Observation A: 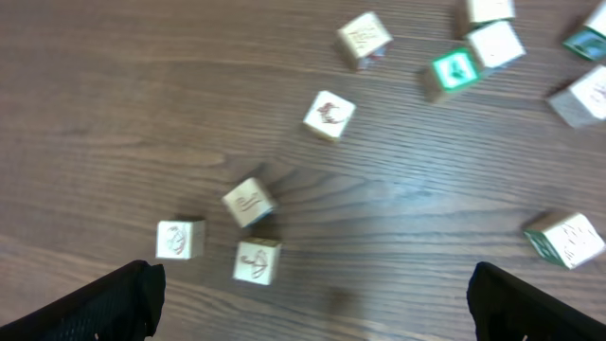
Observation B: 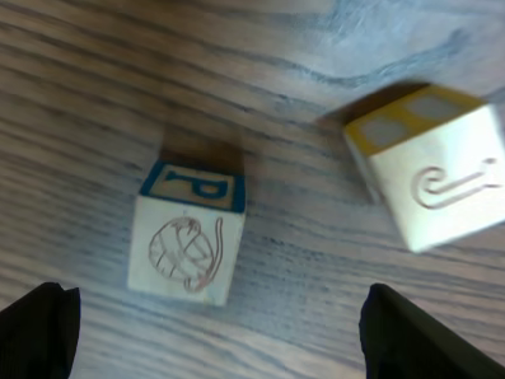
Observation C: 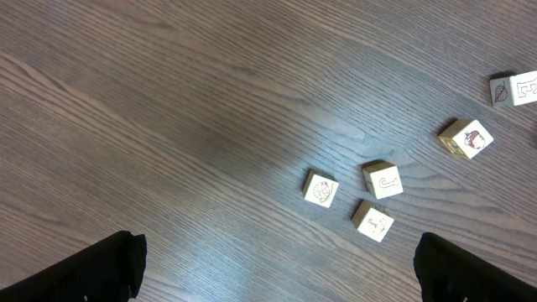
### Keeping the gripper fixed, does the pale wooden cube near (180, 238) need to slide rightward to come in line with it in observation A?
yes

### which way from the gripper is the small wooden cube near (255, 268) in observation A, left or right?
left

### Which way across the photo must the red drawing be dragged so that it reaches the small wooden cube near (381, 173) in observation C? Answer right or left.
left

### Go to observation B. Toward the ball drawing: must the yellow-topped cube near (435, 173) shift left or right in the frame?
left

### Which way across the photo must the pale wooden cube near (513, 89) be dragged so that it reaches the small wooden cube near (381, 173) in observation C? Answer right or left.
left

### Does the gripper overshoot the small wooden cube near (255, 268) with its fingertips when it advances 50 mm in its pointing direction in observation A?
no

